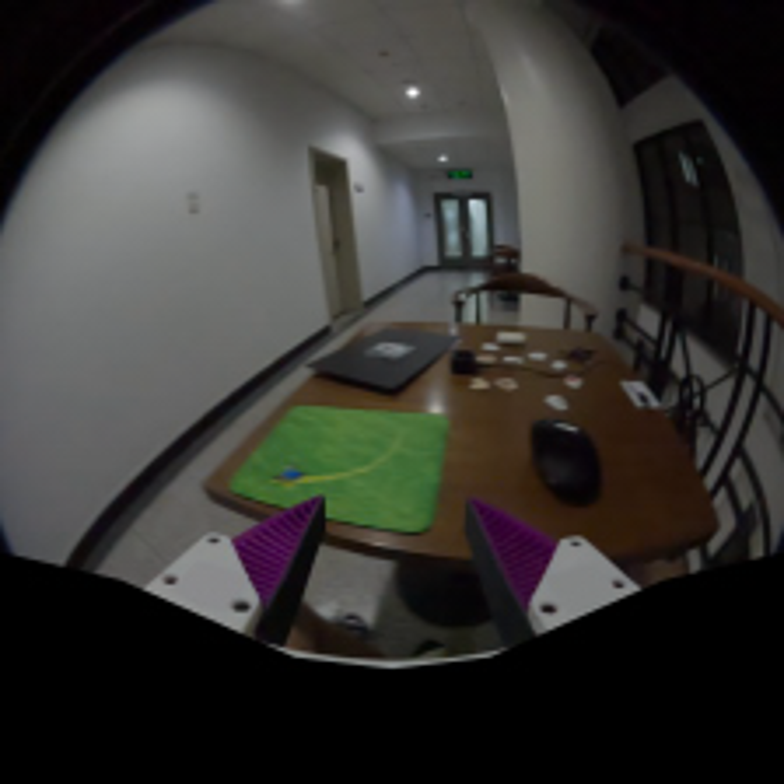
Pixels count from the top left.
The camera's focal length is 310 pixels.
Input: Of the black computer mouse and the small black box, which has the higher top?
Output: the black computer mouse
